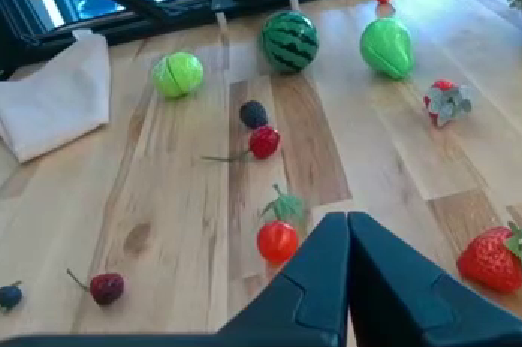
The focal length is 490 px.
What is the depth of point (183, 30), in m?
0.71
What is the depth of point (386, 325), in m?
0.07
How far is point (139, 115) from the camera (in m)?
0.50
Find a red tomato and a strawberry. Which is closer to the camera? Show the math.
Red tomato: pixel (277, 238), depth ≈ 29.0 cm
Strawberry: pixel (494, 262), depth ≈ 24.4 cm
Depths: 24.4 < 29.0
Closer: strawberry
